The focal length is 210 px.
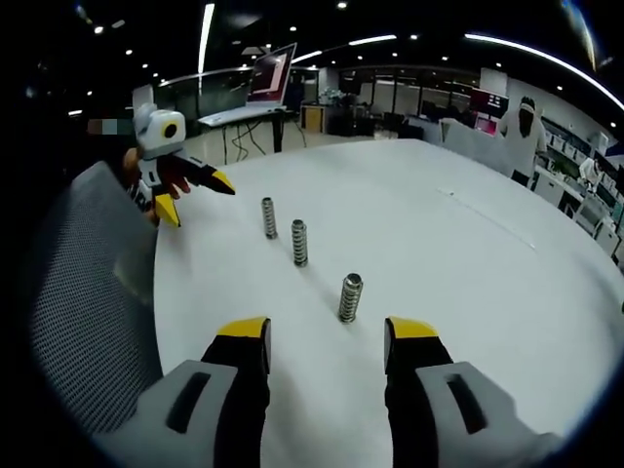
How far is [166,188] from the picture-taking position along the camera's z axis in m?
0.21

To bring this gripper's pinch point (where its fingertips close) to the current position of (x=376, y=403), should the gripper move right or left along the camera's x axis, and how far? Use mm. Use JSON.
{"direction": "right", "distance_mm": 40}

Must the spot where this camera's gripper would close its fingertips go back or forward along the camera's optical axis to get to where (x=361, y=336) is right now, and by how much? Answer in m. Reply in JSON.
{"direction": "forward", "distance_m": 0.040}

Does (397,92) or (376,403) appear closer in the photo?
(376,403)

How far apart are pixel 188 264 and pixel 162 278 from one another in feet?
0.15

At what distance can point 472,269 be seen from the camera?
0.736 ft

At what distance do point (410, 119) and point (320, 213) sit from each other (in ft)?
14.65

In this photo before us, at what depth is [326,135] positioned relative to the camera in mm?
4309

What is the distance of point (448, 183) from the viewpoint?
48.1 centimetres

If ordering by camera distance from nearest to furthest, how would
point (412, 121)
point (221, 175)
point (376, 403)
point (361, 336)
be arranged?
point (376, 403) < point (361, 336) < point (221, 175) < point (412, 121)

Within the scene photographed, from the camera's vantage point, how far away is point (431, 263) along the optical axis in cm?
23.9

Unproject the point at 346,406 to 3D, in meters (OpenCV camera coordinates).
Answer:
(0.020, 0.132, 0.113)

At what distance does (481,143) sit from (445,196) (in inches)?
34.17

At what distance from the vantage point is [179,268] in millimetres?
229

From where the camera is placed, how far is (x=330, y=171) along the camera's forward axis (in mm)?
507

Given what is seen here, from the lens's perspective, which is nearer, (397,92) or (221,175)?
(221,175)

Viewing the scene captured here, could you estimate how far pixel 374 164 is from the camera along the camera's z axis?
56.7 centimetres

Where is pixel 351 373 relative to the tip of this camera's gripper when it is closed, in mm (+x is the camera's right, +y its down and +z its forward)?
(22, 53, 11)

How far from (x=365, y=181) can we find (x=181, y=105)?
18.176 feet

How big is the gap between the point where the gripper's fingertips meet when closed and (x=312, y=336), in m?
0.05

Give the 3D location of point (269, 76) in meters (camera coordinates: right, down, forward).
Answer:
(-0.188, -0.582, 0.600)

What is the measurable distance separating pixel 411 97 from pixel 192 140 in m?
5.24

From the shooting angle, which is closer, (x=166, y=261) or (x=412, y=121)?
(x=166, y=261)

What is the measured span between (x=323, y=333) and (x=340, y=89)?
572.6 cm

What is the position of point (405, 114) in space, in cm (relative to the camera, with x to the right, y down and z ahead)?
(202.2, -275.9, 402.0)

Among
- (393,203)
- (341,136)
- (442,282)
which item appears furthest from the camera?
(341,136)

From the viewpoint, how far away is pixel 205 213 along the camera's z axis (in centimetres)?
34.5
